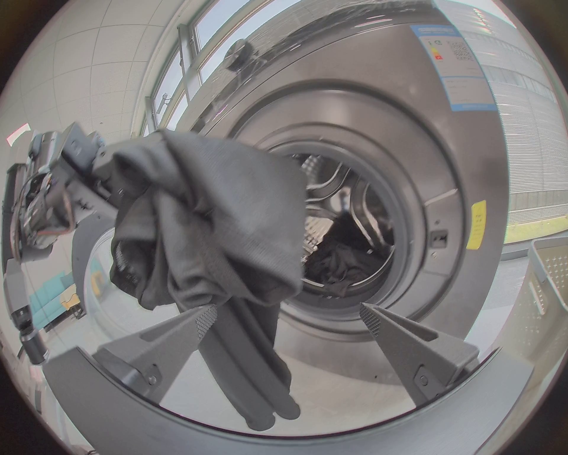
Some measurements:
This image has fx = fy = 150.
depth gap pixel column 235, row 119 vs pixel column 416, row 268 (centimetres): 5.6
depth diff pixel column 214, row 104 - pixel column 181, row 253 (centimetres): 13.2
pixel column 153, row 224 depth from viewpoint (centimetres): 8.7
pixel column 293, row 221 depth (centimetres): 9.9
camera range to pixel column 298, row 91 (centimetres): 15.5
